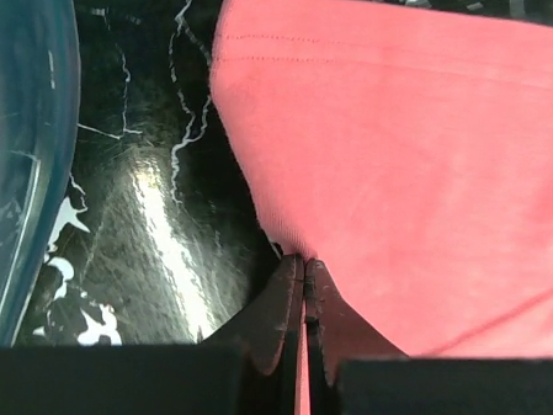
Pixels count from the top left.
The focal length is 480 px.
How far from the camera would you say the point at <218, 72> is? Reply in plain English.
I'd estimate 16.7 cm.
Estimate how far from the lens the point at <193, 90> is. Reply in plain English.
It's 17.0 cm away.
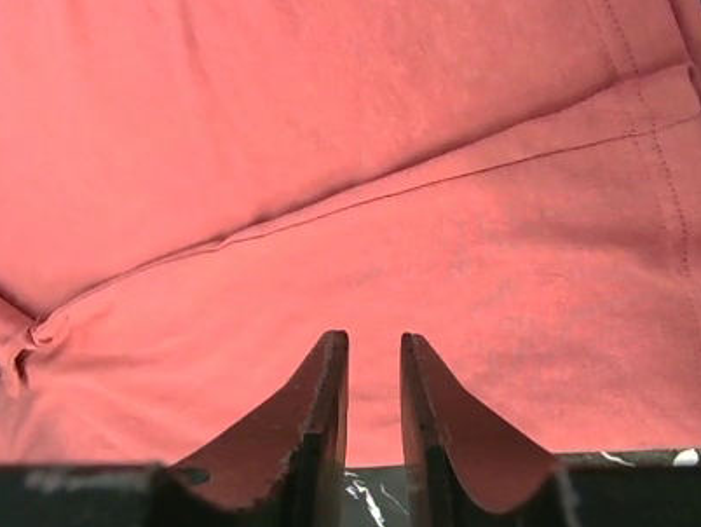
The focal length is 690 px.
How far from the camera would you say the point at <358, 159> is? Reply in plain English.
I'd estimate 25.7 cm.
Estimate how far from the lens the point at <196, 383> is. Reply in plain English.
It's 36.4 cm away.
